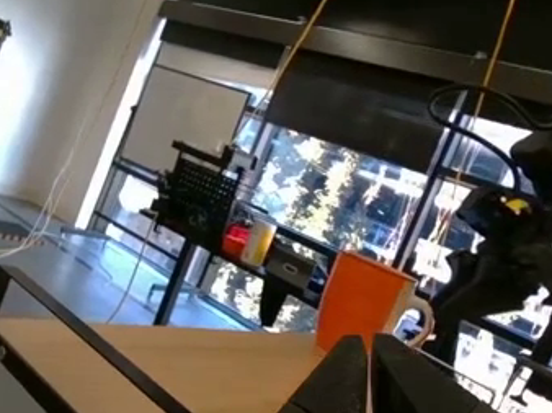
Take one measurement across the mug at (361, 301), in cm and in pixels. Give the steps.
True size ≈ 11.3 cm
Opposite edges: (320, 301), (427, 301)
Size in pixels = 427 - 320 = 107 px
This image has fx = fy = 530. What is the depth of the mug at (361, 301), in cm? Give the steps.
Depth = focal length × true size / size in pixels = 530 × 11.3 / 107 = 56.0 cm
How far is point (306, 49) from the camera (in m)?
3.632
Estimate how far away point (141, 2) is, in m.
3.991
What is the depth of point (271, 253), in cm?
249.5
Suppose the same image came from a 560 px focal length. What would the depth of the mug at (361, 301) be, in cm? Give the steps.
Depth = focal length × true size / size in pixels = 560 × 11.3 / 107 = 59.1 cm
